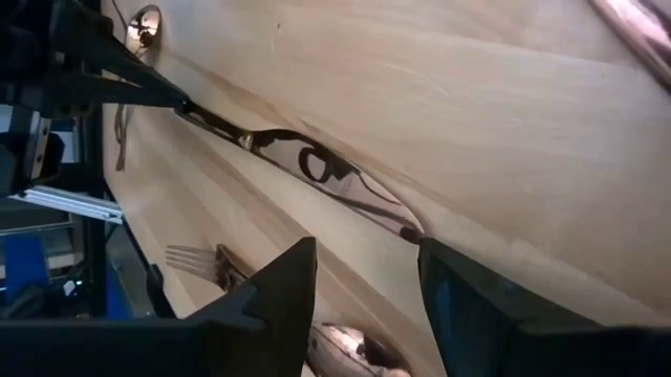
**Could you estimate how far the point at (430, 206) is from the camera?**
roughly 108 millimetres

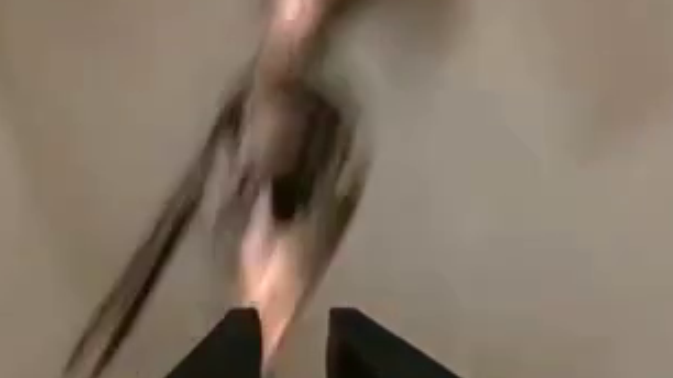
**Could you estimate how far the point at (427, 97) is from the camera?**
roughly 203 millimetres

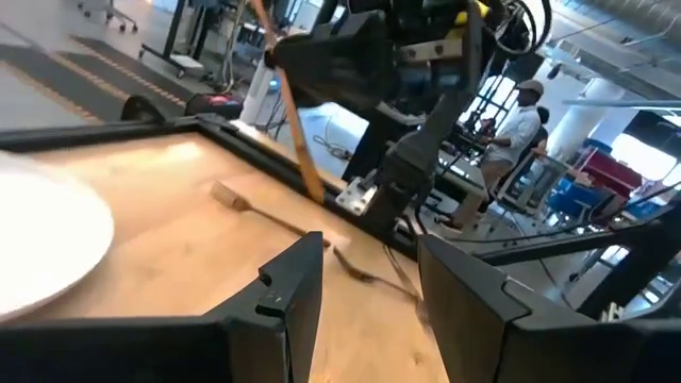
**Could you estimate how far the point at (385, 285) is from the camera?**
roughly 472 millimetres

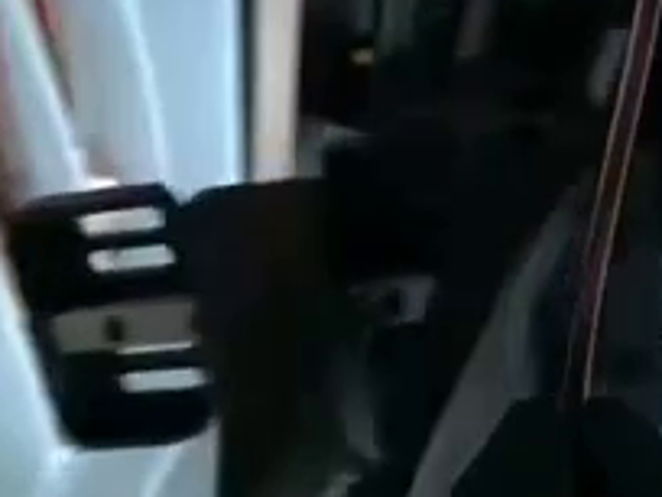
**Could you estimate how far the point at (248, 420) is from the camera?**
roughly 209 millimetres

